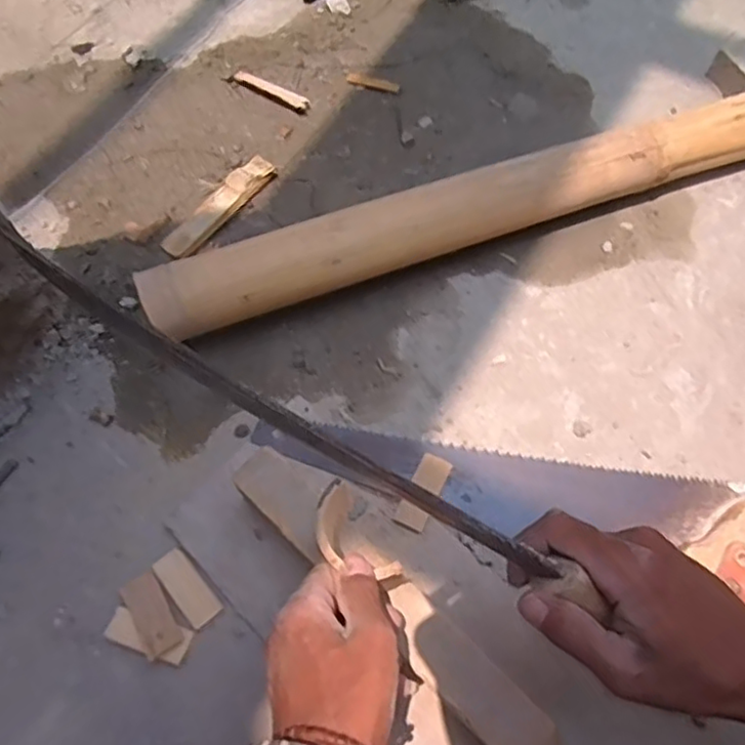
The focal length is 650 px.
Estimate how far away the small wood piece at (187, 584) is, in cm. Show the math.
Opposite edges: (163, 555), (210, 621)
Physical size ≈ 6.2 cm
Size in pixels = √((210 - 163)² + (621 - 555)²) = 81 px
Distance = focal length × physical size / size in pixels = 650 × 6.2 / 81 = 49.8 cm
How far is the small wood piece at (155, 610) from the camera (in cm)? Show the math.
Opposite edges: (132, 579), (168, 652)
Physical size ≈ 6.1 cm
Size in pixels = √((168 - 132)² + (652 - 579)²) = 81 px
Distance = focal length × physical size / size in pixels = 650 × 6.1 / 81 = 49.0 cm
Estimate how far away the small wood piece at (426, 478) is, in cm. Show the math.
Opposite edges: (439, 457), (405, 528)
Physical size ≈ 6.5 cm
Size in pixels = √((439 - 405)² + (528 - 457)²) = 79 px
Distance = focal length × physical size / size in pixels = 650 × 6.5 / 79 = 53.5 cm
